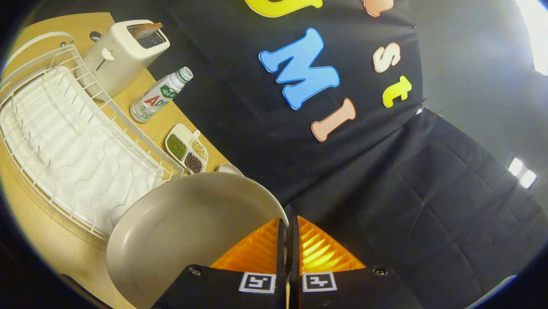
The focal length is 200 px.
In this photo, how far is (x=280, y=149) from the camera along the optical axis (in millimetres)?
1058

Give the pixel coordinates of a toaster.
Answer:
(129, 54)

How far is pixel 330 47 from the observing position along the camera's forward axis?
759 mm

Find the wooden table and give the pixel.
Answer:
(45, 243)

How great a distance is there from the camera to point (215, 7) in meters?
0.54

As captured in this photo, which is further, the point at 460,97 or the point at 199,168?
the point at 460,97

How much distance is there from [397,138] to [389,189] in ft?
1.35

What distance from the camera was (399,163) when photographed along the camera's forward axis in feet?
3.38

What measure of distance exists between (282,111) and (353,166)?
2.010ft

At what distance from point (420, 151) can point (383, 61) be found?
64.6 cm

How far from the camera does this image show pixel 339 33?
2.361 ft

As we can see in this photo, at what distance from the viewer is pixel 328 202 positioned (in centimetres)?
114.4

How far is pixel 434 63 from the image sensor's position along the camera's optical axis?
90.1 cm

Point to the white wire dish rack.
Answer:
(70, 144)

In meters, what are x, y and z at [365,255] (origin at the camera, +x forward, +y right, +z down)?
(0.836, 0.442, 0.599)

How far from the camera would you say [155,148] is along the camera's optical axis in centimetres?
33.5

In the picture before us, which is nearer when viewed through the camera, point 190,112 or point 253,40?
point 253,40

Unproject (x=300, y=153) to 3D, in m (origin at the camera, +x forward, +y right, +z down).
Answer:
(1.110, 0.146, -0.005)

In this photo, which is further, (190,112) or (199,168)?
(190,112)

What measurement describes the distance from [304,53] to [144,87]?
2.126 feet

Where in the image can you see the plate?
(181,231)
